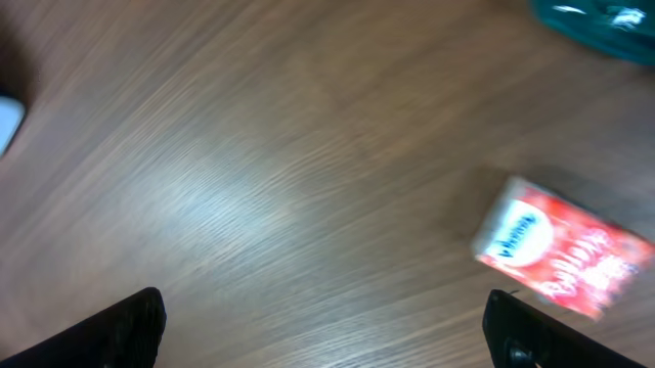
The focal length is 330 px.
The distance from the fingertips to the red pouch located at (x=562, y=257) is 150 millimetres.
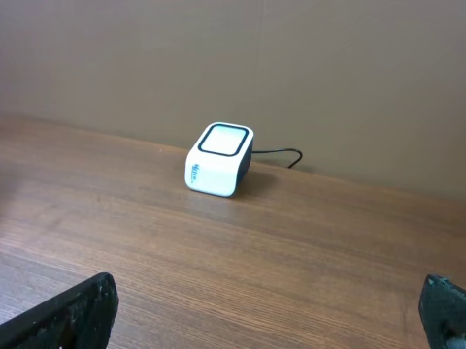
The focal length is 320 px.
The distance from the fingertips to the scanner is 421 millimetres.
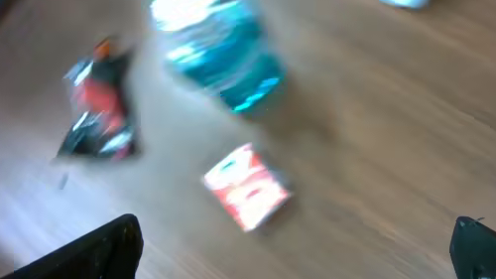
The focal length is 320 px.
The distance from the fingertips to the pouch is 342 millimetres.
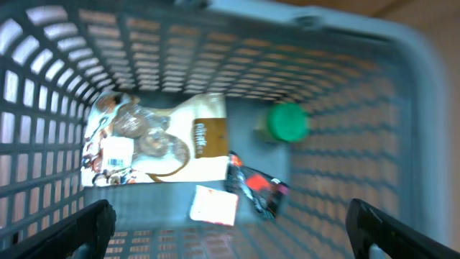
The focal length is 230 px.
The distance from the fingertips to the green cap located at (x=287, y=122) is 302 millimetres.
